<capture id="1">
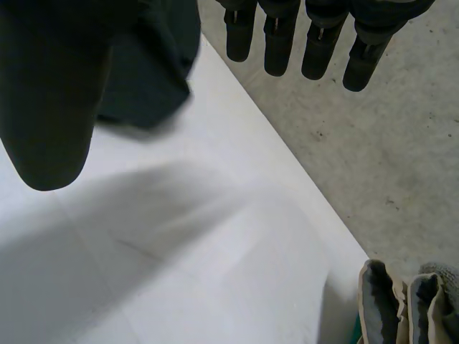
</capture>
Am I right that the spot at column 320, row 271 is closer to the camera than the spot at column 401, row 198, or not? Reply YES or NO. YES
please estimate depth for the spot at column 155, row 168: approx. 30.0 cm
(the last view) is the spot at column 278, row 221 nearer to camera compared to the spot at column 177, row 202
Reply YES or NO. NO
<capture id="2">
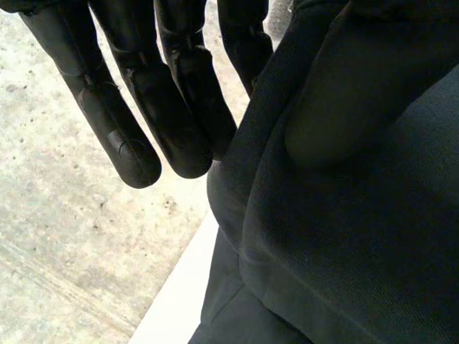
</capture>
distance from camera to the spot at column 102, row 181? approx. 59.1 cm
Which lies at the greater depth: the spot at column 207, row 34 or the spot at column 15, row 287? the spot at column 207, row 34
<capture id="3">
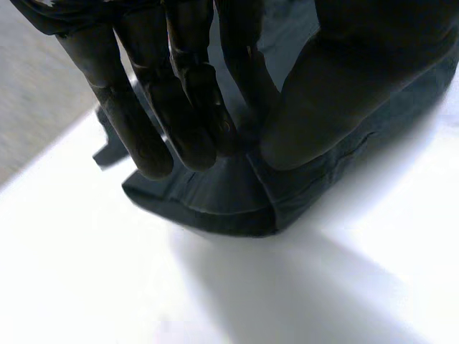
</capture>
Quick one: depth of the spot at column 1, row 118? approx. 55.6 cm
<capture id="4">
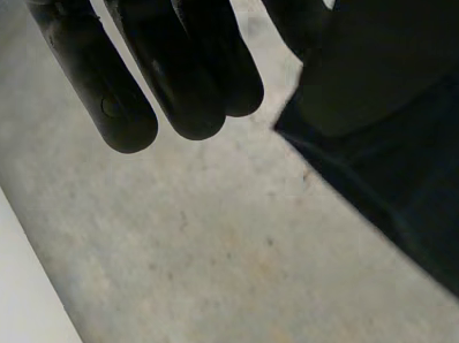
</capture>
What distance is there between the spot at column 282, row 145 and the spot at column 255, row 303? approx. 23.2 cm
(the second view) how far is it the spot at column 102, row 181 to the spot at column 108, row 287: approx. 17.8 cm
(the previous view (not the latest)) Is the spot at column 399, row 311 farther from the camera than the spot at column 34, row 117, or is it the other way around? the spot at column 34, row 117
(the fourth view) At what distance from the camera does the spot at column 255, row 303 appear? approx. 61.4 cm
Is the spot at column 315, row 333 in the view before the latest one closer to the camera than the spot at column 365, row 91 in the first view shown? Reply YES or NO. YES
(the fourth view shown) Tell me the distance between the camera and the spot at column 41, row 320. approx. 65.3 cm
